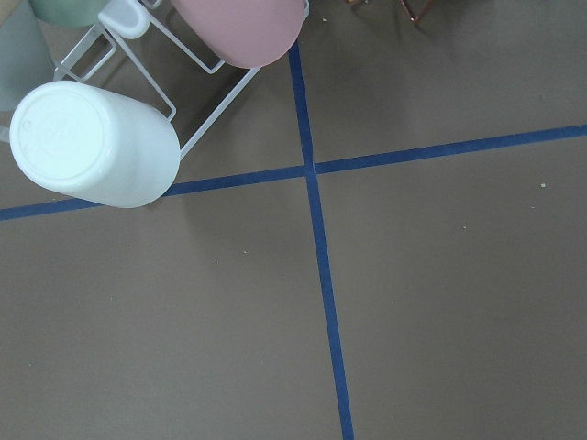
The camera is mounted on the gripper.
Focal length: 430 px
Depth estimate for the point at x=521, y=382, please. Give it in centimeters. Leave out the unit.
36.9
At what distance from the camera does the point at x=5, y=189 appear? Give it in centimeters. Leave out the unit.
38.0
Range to the point at x=128, y=298? Give it in centimeters. Leave out the unit.
37.9
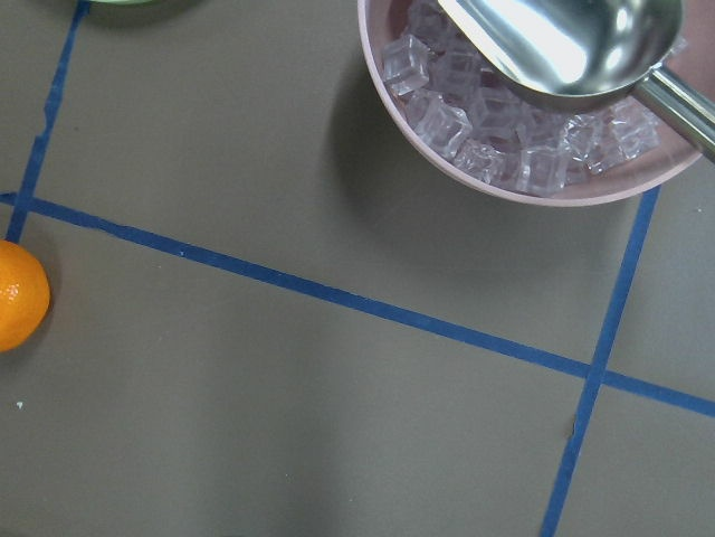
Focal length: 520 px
Depth estimate for the point at x=228, y=407, please. Give it in centimeters. Leave out the unit.
34.7
At what distance from the camera does the point at x=528, y=107 appear? Give it in centimeters. Leave out the unit.
29.2
Range to the point at x=105, y=182? Give it in centimeters. Leave out the unit.
34.8
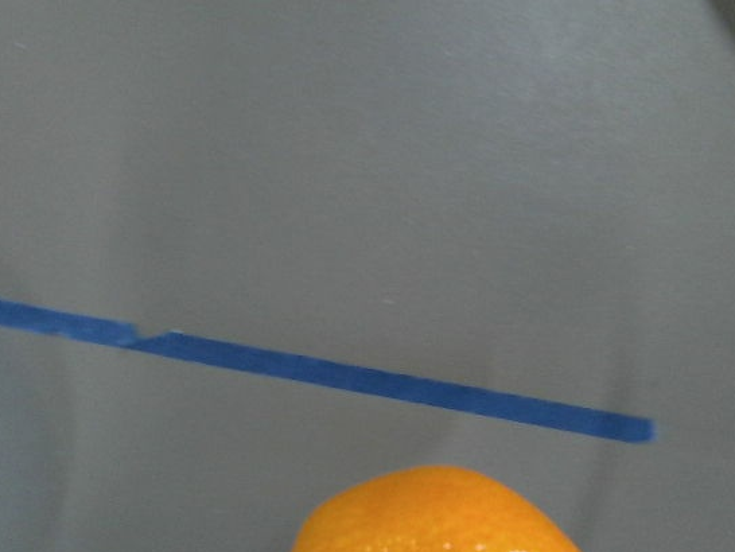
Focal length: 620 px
Depth estimate for the point at x=160, y=127, please. Give it in centimeters. Leave out the unit.
25.3
At what distance from the camera does the point at x=260, y=143 appear? Give it in centimeters. Leave out the unit.
25.2
Range to the point at x=190, y=407? Give it in centimeters. Leave out the unit.
24.9
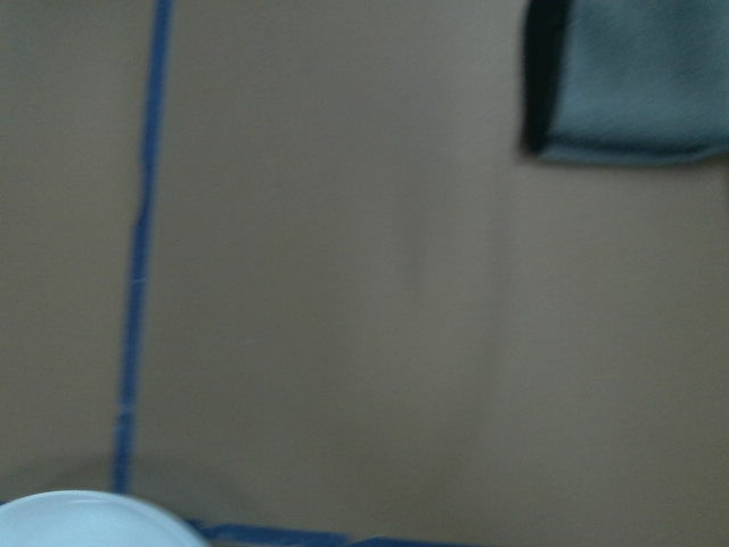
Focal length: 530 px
Depth estimate for the point at x=132, y=446, please. Give it in centimeters. Leave out the unit.
31.4
At what distance from the camera does the point at x=299, y=219 appear? Give it in centimeters. Leave out the unit.
32.3
Range to the point at x=682, y=378? Give it in centimeters. Leave out the unit.
30.6
